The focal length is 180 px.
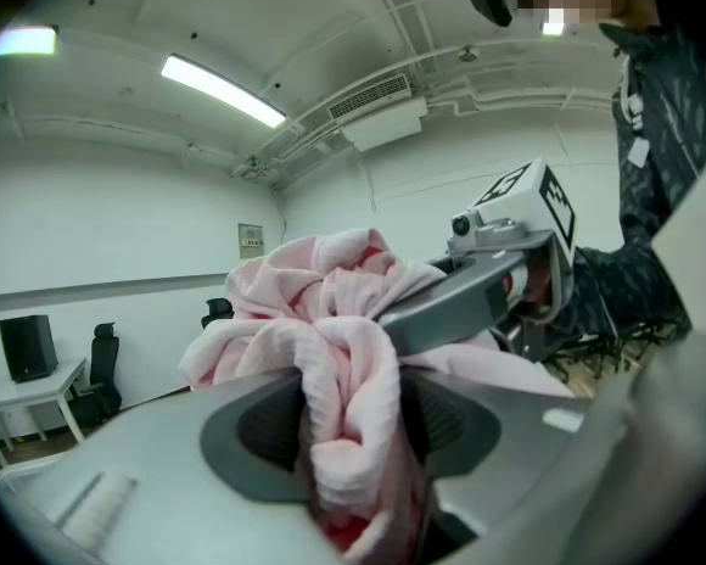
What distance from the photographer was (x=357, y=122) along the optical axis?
1.639 m

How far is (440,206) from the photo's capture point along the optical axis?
6.635 ft

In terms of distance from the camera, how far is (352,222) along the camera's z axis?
2.584m

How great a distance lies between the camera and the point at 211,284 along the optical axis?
216.7 centimetres

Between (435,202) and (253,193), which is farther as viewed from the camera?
(253,193)

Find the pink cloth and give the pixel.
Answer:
[348,417]

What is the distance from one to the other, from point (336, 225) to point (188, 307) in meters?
2.365

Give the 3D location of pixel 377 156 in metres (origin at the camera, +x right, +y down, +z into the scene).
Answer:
(0.360, -1.800, 2.287)

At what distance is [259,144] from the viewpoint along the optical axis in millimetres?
2121

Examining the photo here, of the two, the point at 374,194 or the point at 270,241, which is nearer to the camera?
the point at 374,194

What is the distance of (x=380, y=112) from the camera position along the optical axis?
151.3 centimetres

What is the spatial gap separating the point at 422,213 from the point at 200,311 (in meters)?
3.171

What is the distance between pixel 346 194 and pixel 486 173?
1.908 meters

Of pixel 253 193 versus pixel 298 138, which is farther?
pixel 253 193

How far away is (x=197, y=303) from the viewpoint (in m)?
1.991

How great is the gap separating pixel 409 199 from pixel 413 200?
0.168ft

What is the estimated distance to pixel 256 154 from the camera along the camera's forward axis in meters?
1.975

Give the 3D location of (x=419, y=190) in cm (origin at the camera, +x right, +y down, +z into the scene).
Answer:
(84.9, -116.9, 211.0)
